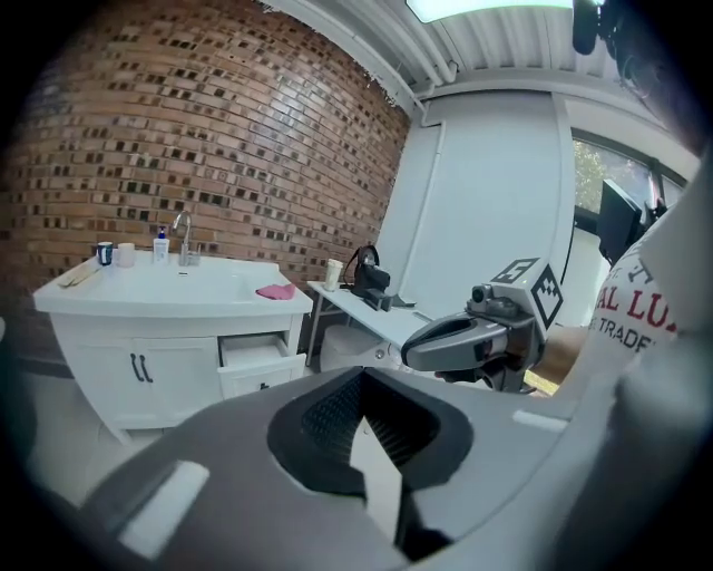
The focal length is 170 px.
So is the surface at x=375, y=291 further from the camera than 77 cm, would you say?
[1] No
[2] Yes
[2]

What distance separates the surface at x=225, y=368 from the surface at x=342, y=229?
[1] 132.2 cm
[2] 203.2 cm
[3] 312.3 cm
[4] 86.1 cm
[1]

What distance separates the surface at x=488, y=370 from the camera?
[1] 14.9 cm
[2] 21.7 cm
[1]

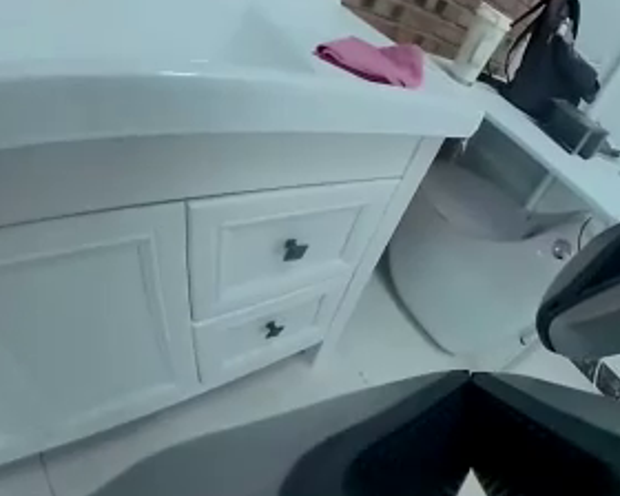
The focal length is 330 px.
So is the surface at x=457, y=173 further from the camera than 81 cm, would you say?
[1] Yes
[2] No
[1]

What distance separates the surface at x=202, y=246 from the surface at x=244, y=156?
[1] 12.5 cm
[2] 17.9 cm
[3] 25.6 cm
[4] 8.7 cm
[1]

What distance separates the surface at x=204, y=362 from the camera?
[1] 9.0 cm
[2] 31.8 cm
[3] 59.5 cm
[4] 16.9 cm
[3]

